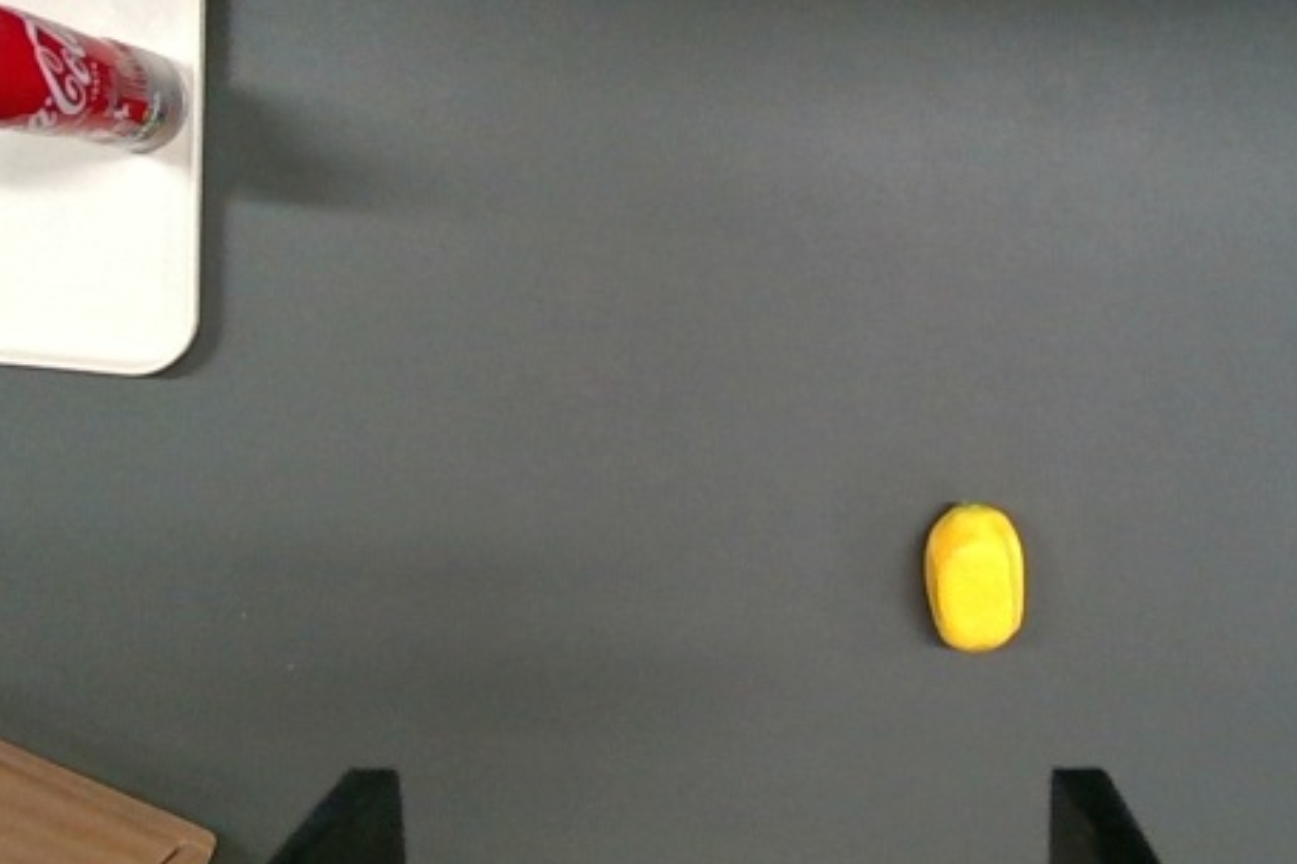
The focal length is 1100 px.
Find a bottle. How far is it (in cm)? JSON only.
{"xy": [27, 69], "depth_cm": 45.2}
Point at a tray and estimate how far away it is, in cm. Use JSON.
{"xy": [4, 269], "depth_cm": 57.4}
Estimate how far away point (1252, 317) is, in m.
0.60
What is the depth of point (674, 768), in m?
0.63
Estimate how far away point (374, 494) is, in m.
0.60
